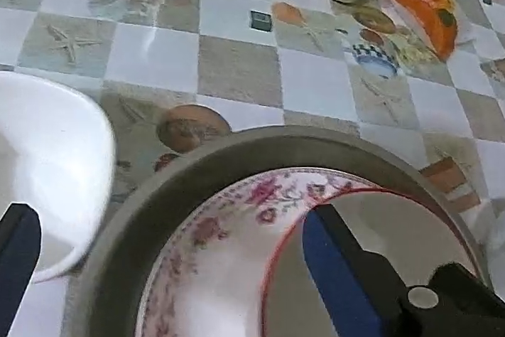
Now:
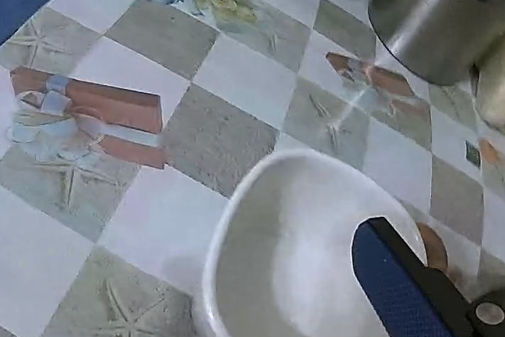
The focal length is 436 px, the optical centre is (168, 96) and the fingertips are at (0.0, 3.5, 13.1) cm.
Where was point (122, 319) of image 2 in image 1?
out of view
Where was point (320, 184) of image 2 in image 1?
[13, 98]
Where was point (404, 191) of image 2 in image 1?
[157, 79]
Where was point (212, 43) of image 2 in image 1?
out of view
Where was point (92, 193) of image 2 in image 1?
out of view
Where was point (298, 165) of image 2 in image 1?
out of view
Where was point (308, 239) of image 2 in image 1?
[40, 150]
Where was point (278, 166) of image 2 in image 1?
out of view
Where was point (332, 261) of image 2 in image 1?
[71, 161]
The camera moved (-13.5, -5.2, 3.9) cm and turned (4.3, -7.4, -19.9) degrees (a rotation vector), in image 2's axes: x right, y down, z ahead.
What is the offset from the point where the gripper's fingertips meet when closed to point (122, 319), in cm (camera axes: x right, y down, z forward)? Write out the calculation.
Match in image 1: out of view, so can't triangulate
Depth by eye ≈ 18.8 cm
Right of the camera ≈ -2.2 cm
Down from the camera ≈ 10.6 cm
Offset = (right, down, depth) - fingertips = (-2.2, 10.6, 18.8) - (0.0, 3.5, 13.1) = (-2.2, 7.1, 5.7) cm
Between the fingers? no
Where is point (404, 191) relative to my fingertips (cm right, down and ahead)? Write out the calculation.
Match in image 1: (157, 79)
Lens distortion: too large to triangulate
Depth by eye ≈ 27.6 cm
Right of the camera ≈ 17.0 cm
Down from the camera ≈ 6.8 cm
Offset = (right, down, depth) - fingertips = (17.0, 6.8, 27.6) - (0.0, 3.5, 13.1) = (17.0, 3.3, 14.5) cm
Between the fingers? no
